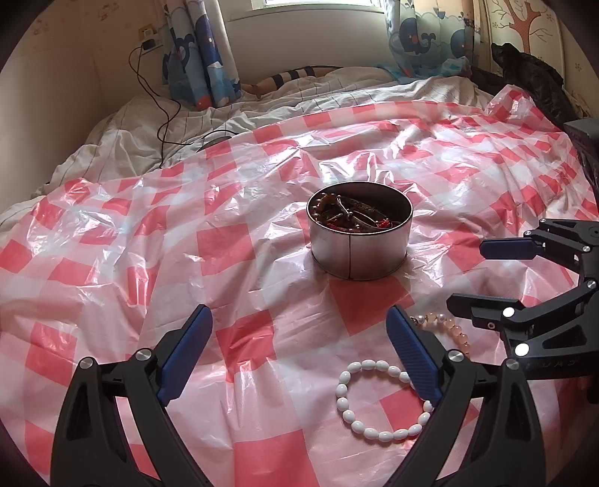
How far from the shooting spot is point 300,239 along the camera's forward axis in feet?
0.783

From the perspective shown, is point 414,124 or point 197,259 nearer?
point 197,259

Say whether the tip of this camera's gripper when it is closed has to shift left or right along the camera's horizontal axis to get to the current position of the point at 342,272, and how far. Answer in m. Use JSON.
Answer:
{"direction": "right", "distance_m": 0.039}

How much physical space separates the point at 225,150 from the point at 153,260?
0.305 m

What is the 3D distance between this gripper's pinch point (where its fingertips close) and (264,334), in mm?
64

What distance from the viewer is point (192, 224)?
261 millimetres

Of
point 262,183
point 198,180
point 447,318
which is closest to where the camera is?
point 447,318

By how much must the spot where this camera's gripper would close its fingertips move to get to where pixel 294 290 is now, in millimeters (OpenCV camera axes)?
(-3, 5, 65)

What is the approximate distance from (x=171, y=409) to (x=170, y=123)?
29.26 inches

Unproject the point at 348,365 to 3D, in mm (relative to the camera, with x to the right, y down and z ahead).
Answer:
(36, 87, 147)

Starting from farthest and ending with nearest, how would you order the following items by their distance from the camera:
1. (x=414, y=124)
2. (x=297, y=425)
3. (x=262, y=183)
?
(x=414, y=124) > (x=262, y=183) > (x=297, y=425)

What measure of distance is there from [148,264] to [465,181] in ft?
1.385

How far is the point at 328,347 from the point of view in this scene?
0.515 feet

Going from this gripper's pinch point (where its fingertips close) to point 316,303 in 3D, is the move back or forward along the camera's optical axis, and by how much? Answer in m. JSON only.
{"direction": "forward", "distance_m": 0.052}

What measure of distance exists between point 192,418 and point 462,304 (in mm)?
201

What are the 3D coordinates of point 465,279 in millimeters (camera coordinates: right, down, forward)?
(148, 31, 163)

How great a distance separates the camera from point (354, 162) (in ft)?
1.102

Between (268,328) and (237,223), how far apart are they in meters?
0.123

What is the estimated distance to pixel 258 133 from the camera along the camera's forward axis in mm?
457

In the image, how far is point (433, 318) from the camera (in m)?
0.151

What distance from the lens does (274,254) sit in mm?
224

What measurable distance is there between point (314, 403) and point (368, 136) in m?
0.417

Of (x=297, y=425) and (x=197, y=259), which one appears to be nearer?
(x=297, y=425)

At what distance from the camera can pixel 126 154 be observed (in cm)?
45.8

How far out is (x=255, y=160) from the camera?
373 millimetres

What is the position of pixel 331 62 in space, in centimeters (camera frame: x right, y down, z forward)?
(15.2, -82.5, 80.3)
